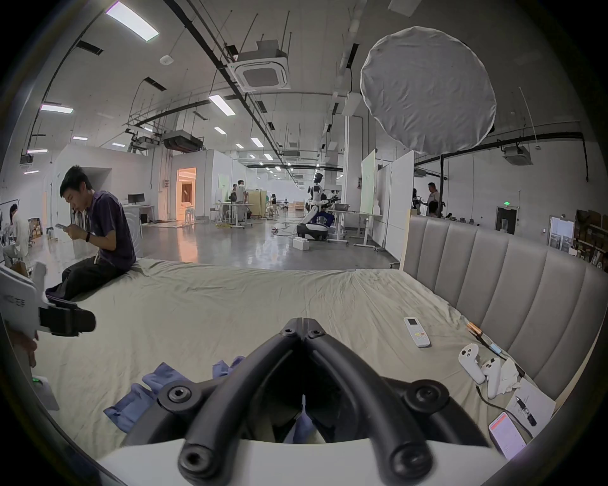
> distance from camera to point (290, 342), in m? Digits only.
0.082
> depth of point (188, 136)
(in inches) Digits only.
197.0
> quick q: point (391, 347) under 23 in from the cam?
yep
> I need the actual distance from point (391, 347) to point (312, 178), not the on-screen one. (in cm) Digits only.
685.9
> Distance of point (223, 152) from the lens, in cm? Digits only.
656.1
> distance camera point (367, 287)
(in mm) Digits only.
805
